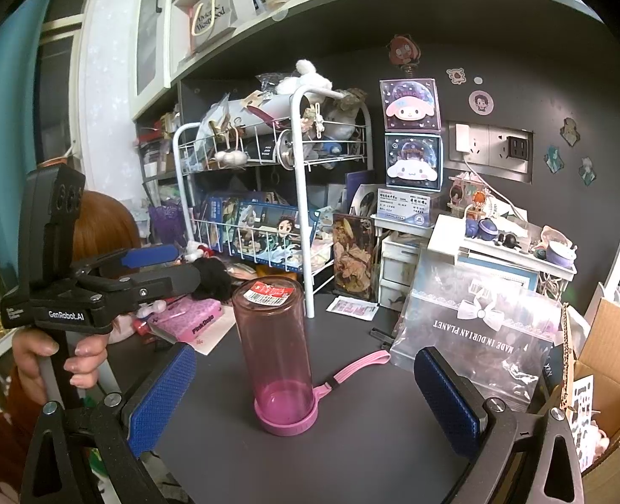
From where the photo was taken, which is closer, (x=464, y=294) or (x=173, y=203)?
(x=464, y=294)

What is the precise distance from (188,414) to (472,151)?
0.673 metres

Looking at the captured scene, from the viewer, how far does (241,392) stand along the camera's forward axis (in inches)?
12.06

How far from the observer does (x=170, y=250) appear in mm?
240

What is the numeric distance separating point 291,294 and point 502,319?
1.001ft

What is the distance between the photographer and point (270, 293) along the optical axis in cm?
20.8

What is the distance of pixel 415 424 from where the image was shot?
242mm

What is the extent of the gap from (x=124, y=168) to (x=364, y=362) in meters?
1.054

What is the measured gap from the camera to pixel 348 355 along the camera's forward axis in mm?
365

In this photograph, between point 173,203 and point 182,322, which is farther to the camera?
point 173,203

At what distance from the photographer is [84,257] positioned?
29.8 centimetres

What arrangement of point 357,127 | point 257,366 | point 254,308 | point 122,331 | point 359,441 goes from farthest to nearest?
1. point 357,127
2. point 122,331
3. point 359,441
4. point 257,366
5. point 254,308

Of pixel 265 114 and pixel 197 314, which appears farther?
pixel 197 314

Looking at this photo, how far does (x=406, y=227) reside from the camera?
1.326 feet

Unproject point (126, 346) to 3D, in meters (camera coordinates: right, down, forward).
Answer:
(-0.349, 0.173, 0.383)

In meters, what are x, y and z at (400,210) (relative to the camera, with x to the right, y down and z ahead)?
(0.150, -0.070, 0.412)

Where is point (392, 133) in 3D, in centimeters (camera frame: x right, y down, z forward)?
(13.2, -19.0, 37.2)

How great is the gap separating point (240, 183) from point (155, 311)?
482 millimetres

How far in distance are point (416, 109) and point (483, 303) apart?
0.300 meters

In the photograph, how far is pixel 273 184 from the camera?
0.756 meters

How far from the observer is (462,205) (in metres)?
0.374

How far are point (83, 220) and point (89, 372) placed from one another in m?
0.272

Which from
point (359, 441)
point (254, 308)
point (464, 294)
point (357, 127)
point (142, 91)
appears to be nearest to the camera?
point (254, 308)
